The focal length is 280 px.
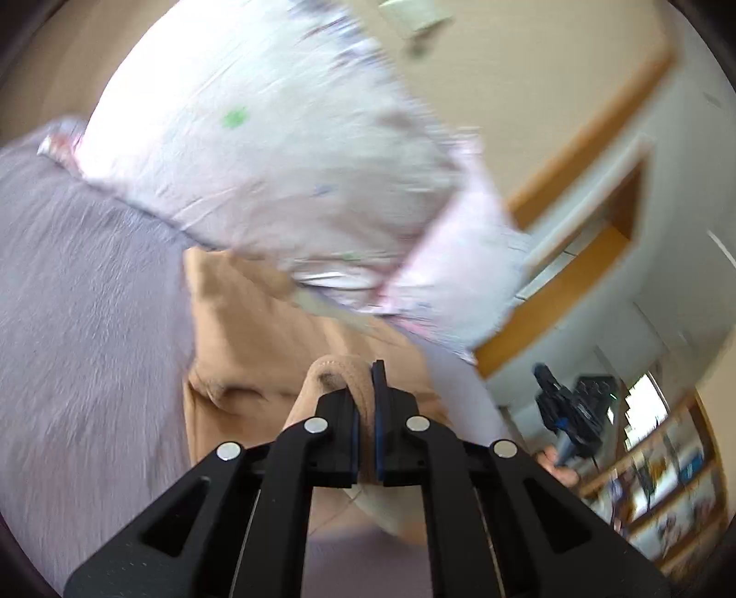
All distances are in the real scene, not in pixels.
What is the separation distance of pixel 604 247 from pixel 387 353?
2070 mm

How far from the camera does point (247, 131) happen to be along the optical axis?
228 millimetres

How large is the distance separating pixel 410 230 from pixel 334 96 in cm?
25.7

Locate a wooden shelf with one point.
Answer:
(667, 479)

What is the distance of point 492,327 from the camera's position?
71.4 centimetres

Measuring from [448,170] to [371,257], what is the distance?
0.667ft

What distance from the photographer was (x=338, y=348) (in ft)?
1.108

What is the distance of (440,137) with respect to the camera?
15.22 inches

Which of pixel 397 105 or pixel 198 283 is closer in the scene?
pixel 198 283

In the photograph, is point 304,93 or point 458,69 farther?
point 458,69

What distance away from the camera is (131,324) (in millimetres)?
156

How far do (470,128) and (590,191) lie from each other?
0.637 meters

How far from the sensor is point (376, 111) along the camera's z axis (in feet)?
0.957

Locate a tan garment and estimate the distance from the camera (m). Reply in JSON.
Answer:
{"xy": [258, 331], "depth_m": 0.258}

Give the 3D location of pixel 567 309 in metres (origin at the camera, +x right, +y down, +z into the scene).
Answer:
(1.388, 0.057, 1.597)

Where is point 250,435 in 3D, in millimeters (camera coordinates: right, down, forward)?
(-85, 99, 178)

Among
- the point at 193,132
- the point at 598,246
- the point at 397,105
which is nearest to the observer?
the point at 193,132

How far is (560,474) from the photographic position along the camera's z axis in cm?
25.5

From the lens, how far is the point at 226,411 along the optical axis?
0.176 meters

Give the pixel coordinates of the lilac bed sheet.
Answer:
(83, 285)
